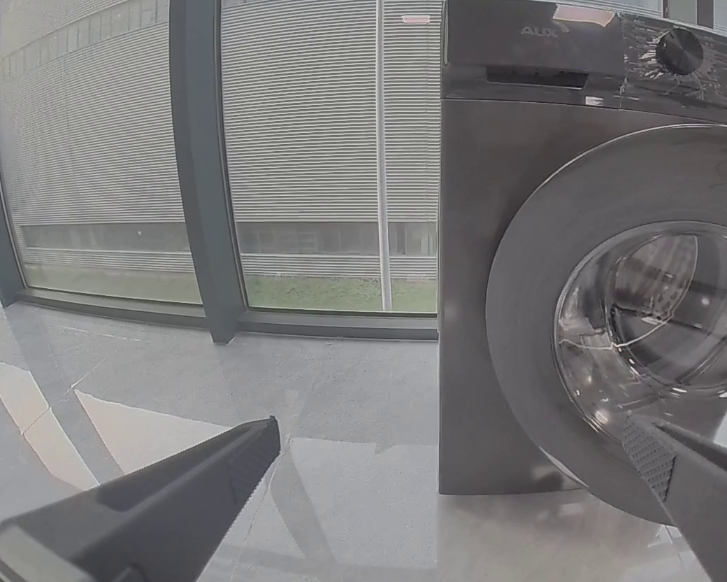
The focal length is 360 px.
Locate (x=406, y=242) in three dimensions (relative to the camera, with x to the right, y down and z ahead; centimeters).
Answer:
(13.4, -15.3, 114.9)

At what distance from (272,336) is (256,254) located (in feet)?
0.941

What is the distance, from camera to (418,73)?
914 mm

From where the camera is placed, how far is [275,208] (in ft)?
3.901

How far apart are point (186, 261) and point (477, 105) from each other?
1.275 m

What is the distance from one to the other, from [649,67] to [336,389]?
99.8 cm

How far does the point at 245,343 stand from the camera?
1.281 metres

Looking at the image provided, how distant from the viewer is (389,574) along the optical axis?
21.90 inches

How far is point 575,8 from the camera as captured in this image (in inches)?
11.27

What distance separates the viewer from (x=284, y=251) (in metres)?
1.252

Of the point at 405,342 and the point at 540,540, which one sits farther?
the point at 405,342

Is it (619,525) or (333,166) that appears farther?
(333,166)

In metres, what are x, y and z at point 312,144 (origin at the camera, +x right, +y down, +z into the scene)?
(-0.167, -0.442, 1.073)

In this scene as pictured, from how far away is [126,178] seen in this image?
125.3 cm

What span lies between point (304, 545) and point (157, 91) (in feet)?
4.440

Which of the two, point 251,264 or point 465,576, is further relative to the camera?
point 251,264

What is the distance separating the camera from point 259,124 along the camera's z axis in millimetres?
1078

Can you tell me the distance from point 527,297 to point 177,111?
1.067 m

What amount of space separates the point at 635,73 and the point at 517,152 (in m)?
0.173

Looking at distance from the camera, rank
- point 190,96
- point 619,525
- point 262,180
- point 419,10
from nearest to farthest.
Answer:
point 619,525 < point 419,10 < point 190,96 < point 262,180

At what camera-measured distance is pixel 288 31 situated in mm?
934

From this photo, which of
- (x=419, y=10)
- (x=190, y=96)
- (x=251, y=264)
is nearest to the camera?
(x=419, y=10)

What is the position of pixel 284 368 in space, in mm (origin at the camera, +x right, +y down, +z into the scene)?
(-246, 240, 1135)
